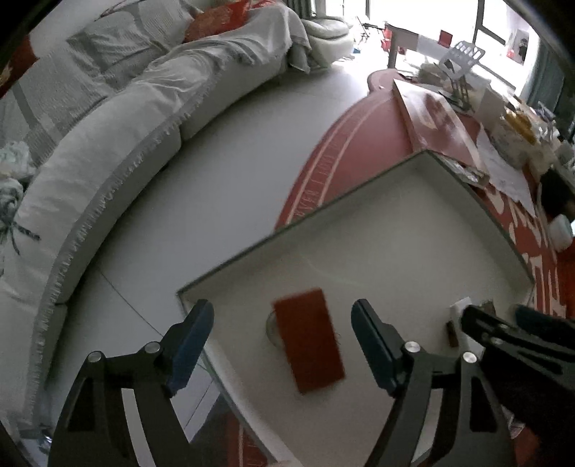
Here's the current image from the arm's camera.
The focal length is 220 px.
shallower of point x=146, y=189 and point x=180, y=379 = point x=180, y=379
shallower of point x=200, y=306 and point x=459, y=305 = point x=200, y=306
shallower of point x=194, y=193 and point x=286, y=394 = point x=286, y=394
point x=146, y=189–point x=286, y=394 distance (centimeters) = 99.1
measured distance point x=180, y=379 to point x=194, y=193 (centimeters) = 82.8
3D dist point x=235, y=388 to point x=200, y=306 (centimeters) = 7.5
